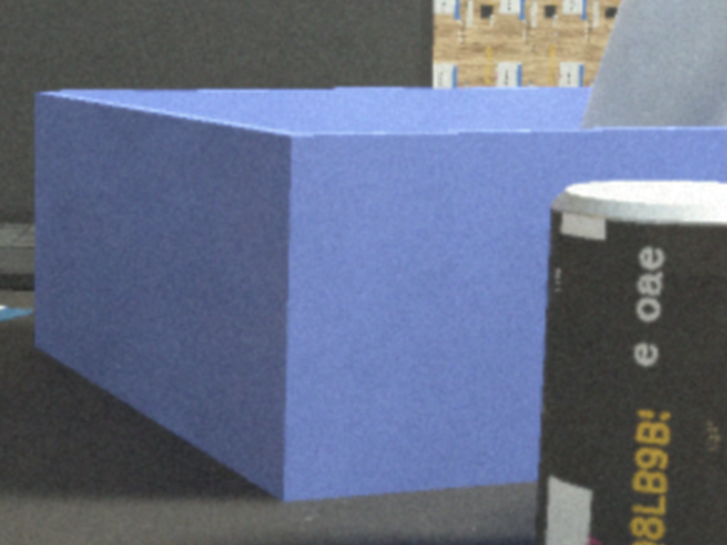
Seen from the camera, which is farther off, the point at [138, 381] or the point at [78, 65]? Answer in a sentence. Of the two, the point at [138, 381] and the point at [78, 65], the farther is the point at [78, 65].
depth check: the point at [372, 118] vs the point at [212, 262], which is farther
Answer in a sentence. Given the point at [372, 118] and the point at [212, 262], the farther one from the lens is the point at [372, 118].
I want to know how far the point at [439, 307] is from the point at [8, 88]. Round it. Answer in a sentence. Measured in 3D, the distance from the point at [439, 307] to the point at [8, 88] is 0.71 m.
Work out how far the point at [439, 307] is from the camera's viewpoint. Round it. Use a full sentence. The distance from the camera to the point at [439, 307] comes out to 0.64 m.
